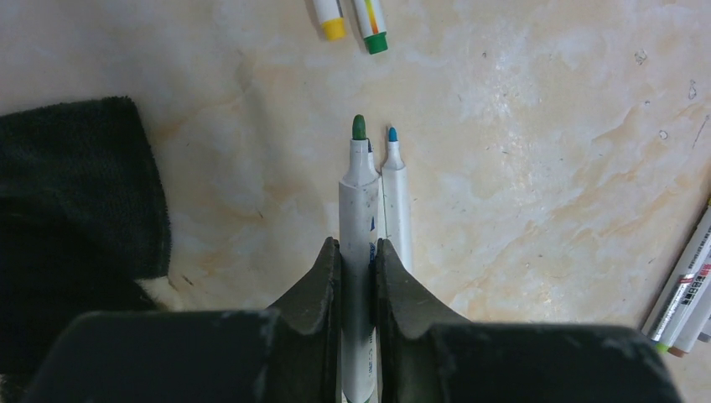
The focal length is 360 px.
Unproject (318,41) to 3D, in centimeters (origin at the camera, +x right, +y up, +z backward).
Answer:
(-2.0, 7.3, -16.4)

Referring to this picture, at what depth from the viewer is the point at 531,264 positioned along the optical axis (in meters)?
0.217

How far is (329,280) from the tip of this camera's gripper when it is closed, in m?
0.052

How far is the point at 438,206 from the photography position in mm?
198

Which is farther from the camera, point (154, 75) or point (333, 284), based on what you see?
point (154, 75)

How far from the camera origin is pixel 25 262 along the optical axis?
0.154 metres

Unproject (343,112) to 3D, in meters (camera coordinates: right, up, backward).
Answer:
(-0.009, 0.043, -0.176)

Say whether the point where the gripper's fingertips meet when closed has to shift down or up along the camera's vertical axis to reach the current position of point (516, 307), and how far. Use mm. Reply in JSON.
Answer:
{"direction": "down", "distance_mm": 47}

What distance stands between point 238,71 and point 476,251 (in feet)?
0.518

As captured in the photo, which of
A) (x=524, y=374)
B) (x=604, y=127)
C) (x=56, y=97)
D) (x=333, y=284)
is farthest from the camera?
(x=604, y=127)

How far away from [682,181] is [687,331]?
0.103 metres

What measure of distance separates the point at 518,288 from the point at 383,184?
0.369ft

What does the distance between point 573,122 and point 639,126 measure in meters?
0.039

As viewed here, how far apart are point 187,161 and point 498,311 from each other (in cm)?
19.9

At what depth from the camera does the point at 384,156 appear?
0.607ft

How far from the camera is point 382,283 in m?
0.097

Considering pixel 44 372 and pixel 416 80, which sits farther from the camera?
pixel 416 80

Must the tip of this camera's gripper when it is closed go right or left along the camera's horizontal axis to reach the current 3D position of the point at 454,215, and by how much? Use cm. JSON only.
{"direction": "right", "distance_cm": 5.1}

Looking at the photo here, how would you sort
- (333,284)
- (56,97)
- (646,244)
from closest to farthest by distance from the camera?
(333,284) → (56,97) → (646,244)

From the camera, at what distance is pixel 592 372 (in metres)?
0.031

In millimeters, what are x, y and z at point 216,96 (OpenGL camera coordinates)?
(-67, 49, -168)

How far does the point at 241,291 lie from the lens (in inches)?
7.96

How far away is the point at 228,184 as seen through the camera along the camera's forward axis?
182 millimetres

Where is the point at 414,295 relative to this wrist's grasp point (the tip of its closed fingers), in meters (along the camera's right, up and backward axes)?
(0.013, -0.003, 0.062)

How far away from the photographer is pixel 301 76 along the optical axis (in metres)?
0.169

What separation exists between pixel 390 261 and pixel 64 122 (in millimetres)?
148
